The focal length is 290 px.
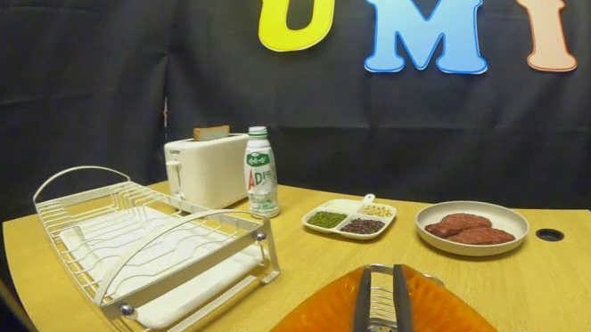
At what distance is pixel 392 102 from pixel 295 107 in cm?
27.8

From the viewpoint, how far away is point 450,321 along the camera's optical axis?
3.13 inches

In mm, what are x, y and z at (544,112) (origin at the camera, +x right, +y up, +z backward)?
(621, 158, -533)

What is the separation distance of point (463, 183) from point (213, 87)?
846 mm

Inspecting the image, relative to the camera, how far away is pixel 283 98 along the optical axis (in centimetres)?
84.1

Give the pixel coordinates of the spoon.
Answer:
[382, 307]

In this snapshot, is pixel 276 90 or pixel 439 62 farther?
pixel 276 90

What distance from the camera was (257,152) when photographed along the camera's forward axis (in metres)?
0.541

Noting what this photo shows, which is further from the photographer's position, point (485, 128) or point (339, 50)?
point (339, 50)

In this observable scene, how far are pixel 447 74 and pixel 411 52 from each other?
11.9 centimetres

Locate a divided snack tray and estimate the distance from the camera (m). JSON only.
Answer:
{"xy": [349, 218], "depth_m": 0.510}

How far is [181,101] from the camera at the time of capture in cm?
100.3

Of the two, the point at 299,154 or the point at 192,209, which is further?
the point at 299,154

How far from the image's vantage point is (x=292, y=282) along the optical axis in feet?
1.123

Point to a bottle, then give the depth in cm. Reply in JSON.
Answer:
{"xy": [261, 171], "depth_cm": 54.5}

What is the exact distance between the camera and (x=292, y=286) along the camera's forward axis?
0.333 meters

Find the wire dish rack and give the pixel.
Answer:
[155,249]

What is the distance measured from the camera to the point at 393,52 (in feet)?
2.267

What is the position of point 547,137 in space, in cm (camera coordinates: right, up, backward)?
(63.3, 8.1, -53.8)

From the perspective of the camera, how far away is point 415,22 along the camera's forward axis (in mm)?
649

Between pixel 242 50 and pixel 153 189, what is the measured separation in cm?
55.2
